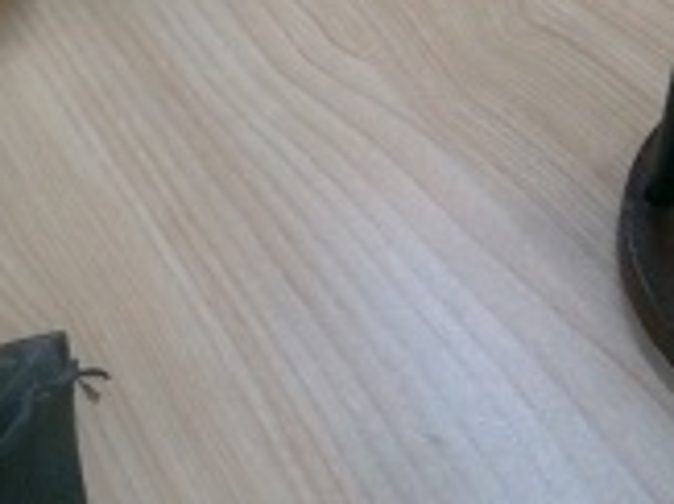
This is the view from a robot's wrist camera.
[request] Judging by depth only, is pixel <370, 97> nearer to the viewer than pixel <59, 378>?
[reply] no
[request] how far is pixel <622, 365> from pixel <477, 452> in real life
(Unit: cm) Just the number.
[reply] 3.9
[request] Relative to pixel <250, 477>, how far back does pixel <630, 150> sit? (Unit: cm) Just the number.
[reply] 4.1
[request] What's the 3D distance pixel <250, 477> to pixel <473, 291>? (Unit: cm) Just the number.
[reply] 6.9
